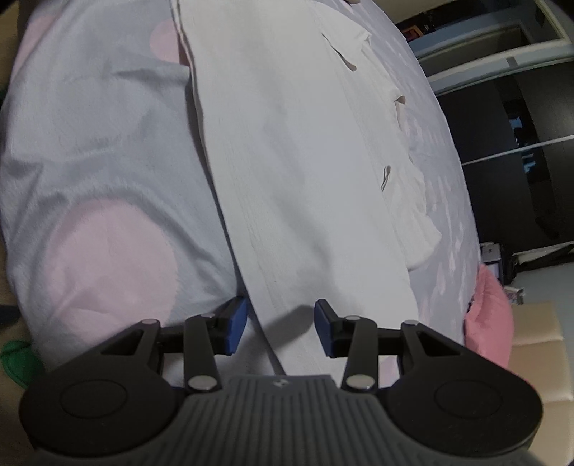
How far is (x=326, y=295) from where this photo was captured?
0.176 meters

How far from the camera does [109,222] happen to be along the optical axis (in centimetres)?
10.7

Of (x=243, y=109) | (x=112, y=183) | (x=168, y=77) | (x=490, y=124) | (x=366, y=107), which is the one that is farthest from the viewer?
(x=490, y=124)

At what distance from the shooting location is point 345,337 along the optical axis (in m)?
0.094

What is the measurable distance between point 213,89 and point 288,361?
0.601 ft

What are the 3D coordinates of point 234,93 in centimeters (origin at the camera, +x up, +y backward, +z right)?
(10.2, -16.1, -3.3)

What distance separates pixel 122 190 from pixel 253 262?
84 mm

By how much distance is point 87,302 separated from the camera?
0.094 metres

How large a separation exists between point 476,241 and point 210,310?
152.0 centimetres

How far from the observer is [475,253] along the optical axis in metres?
1.086

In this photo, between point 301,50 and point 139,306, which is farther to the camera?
point 301,50

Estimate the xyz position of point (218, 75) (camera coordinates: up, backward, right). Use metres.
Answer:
(0.113, -0.152, -0.044)

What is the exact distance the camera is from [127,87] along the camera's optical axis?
0.115 m

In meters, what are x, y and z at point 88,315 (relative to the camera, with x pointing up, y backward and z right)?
(-0.033, -0.093, -0.088)

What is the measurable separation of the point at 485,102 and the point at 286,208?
2530 mm

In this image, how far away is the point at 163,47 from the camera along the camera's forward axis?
0.128 m

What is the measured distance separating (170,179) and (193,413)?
0.119m

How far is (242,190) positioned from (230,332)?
91 millimetres

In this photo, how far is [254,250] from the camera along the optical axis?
0.521 feet

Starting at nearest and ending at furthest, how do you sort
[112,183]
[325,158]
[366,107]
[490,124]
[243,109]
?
[112,183] < [243,109] < [325,158] < [366,107] < [490,124]

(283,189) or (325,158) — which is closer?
(283,189)

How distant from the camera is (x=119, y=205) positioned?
0.365 ft

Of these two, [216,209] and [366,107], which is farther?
[366,107]
